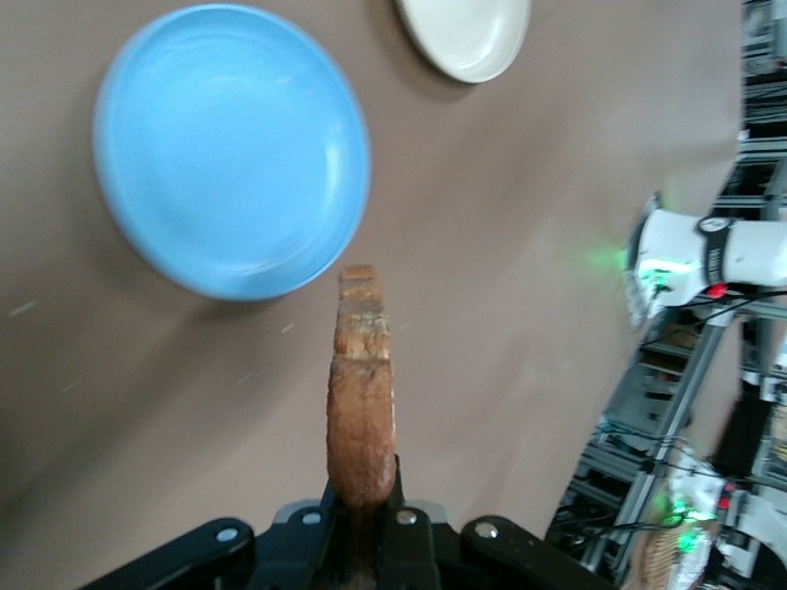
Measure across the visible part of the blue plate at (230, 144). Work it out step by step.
True span ≈ 20.1 cm
Opposite edges: (95, 152), (368, 152)
Span in the image = 368 - 95 = 273 px
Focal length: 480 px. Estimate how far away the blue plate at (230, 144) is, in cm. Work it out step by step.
Depth = focal length * true span / span in the image = 480 * 20.1 / 273 = 35.3 cm
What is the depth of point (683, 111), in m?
1.012
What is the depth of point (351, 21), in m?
0.406
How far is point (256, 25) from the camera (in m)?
0.334
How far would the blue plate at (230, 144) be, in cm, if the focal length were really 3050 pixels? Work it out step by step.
Depth = focal length * true span / span in the image = 3050 * 20.1 / 273 = 224.6 cm
